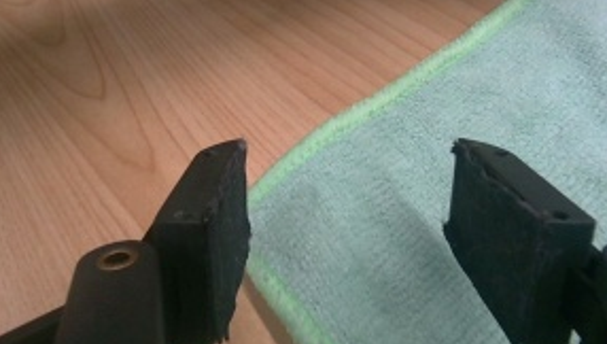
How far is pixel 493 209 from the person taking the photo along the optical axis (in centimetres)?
7.8

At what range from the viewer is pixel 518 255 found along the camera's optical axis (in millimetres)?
71

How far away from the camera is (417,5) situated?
17.5 cm

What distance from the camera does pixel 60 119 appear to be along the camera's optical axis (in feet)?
0.515

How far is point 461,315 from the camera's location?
0.110m

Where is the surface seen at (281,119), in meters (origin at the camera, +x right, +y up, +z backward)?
(-0.007, 0.017, -0.149)

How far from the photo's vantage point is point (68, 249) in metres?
0.129

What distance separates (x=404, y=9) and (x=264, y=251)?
4.29 inches

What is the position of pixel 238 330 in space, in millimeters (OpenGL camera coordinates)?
(-15, -38, -113)

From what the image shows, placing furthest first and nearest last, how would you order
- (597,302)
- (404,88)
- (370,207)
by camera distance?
(404,88) > (370,207) > (597,302)

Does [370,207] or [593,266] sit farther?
[370,207]

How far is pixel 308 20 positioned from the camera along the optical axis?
6.90 inches

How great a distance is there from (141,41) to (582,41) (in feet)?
0.530

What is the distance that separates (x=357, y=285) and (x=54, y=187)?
9.6 cm

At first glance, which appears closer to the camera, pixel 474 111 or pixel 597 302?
pixel 597 302

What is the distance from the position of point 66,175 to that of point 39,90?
44 mm

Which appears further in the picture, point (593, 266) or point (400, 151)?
point (400, 151)

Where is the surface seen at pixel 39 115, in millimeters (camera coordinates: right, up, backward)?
(-91, 20, -159)

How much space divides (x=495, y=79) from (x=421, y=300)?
0.080 meters

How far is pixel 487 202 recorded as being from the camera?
8.0 cm

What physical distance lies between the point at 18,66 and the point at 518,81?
18.1 centimetres

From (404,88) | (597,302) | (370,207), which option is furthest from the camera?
(404,88)

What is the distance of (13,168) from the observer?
5.79 inches
